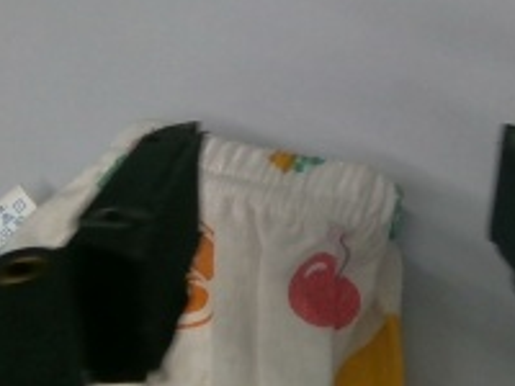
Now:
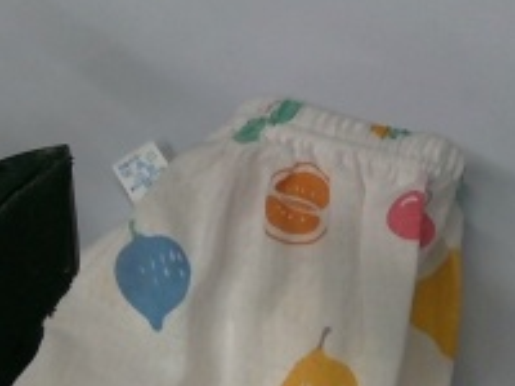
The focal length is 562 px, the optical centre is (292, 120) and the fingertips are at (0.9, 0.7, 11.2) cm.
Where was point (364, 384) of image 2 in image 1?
out of view
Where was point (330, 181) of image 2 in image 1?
[217, 240]
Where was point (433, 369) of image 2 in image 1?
out of view
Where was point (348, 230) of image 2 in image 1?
[240, 312]
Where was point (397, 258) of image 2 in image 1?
[305, 353]
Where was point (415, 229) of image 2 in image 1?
[326, 309]
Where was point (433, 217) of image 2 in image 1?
[356, 279]
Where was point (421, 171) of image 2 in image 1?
[332, 220]
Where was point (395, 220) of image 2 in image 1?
[299, 296]
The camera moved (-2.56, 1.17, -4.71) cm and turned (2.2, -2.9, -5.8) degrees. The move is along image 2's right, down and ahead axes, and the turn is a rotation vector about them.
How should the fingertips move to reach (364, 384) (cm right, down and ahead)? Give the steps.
Same point in image 1: out of view, so can't triangulate
Depth by eye ≈ 14.8 cm
Right of the camera = (x - centre x) * depth / focal length = (364 - 292) * 14.8 / 562 = 1.9 cm
Down from the camera = (y - centre y) * depth / focal length = (384 - 120) * 14.8 / 562 = 7.0 cm
Offset = (right, down, depth) - fingertips = (1.9, 7.0, 14.8) - (0.9, 0.7, 11.2) = (1.0, 6.3, 3.6) cm
If I closed now, would that point be between the fingertips? no
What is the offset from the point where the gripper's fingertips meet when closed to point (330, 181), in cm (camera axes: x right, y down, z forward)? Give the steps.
Same point in image 1: (217, 240)
Lens distortion: small
Without the rotation = (217, 240) rotated by (-2.2, 2.9, 5.8) degrees = (232, 255)
Parallax in x = 232 - 330 = -98 px
Pixels from centre = 232 - 292 = -60 px
Depth = (focal length * move right - pixels from centre * move ahead) / parallax = (562 * (-2.56) - (-60) * (-4.71)) / (-98) = (-1438.72 - 282.6) / (-98) = -1721.32 / (-98) = 17.6 cm
Right of the camera = (x - centre x) * depth / focal length = (330 - 292) * 17.6 / 562 = 1.2 cm
Down from the camera = (y - centre y) * depth / focal length = (181 - 120) * 17.6 / 562 = 1.9 cm
Offset = (right, down, depth) - fingertips = (1.2, 1.9, 17.6) - (0.9, 0.7, 11.2) = (0.3, 1.2, 6.4) cm
If I closed now, would that point be between the fingertips? no
